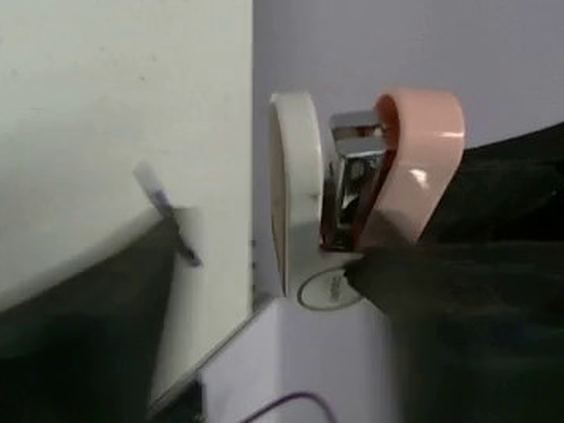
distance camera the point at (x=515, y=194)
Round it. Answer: Around 7 in
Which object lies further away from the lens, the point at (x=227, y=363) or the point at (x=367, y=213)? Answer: The point at (x=227, y=363)
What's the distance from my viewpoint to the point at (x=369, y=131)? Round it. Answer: Around 5 in
